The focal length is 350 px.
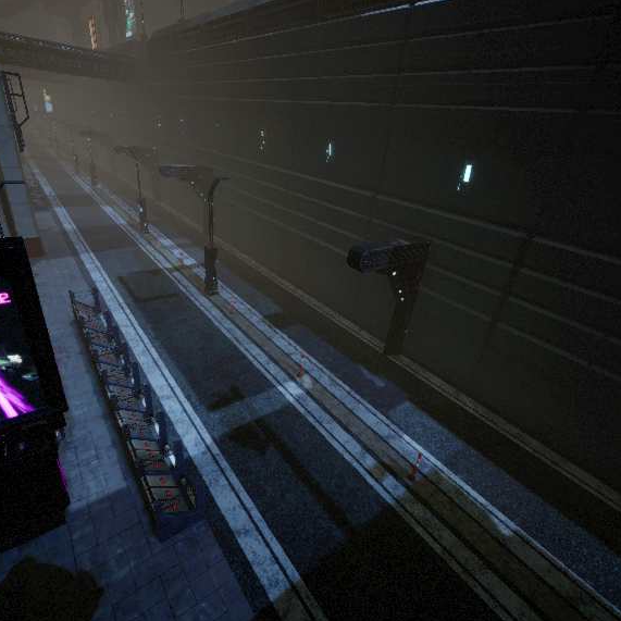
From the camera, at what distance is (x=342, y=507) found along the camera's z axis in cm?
846

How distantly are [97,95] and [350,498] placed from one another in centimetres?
5853

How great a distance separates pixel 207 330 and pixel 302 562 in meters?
9.65

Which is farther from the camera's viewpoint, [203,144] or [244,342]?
[203,144]

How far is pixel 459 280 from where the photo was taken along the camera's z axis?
1213cm

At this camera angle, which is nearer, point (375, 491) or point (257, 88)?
point (375, 491)

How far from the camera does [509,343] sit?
11284 millimetres

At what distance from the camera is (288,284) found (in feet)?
65.6

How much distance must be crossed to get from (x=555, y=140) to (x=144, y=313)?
51.5 feet

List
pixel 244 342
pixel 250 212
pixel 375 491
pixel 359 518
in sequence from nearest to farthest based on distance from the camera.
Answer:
pixel 359 518 → pixel 375 491 → pixel 244 342 → pixel 250 212

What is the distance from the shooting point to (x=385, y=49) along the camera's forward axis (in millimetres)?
12451

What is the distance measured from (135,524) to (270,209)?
16484 mm

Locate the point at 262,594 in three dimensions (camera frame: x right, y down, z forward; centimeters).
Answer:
(-93, 547, 668)

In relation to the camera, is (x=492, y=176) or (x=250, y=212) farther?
(x=250, y=212)

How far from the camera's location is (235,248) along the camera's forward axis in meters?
24.5

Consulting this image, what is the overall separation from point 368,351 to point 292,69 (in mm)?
13545

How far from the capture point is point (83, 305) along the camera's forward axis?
46.6ft

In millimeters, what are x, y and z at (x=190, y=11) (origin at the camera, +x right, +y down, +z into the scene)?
(-14420, -35968, 41470)

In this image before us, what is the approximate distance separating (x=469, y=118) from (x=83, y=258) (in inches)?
804

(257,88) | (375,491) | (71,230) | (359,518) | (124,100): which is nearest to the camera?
(359,518)

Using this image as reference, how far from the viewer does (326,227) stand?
1671 centimetres

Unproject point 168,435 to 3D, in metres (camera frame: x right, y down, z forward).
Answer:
(-4.01, 3.51, 9.65)

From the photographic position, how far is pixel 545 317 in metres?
10.3
